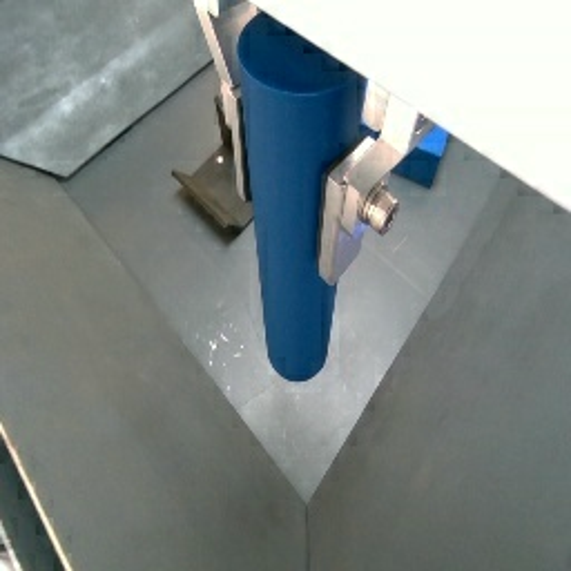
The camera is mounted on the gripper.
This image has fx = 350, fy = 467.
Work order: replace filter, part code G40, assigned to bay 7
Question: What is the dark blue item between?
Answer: The two metal gripper fingers

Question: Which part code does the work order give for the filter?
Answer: G40

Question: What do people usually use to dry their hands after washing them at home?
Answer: A towel

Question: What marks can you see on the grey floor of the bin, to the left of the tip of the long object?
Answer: There are small, scattered whitish specks and scuffs on it.

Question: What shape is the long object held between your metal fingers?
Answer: It is a long cylinder, like a rod.

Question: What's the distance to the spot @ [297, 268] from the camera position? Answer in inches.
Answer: Around 5.8 inches.

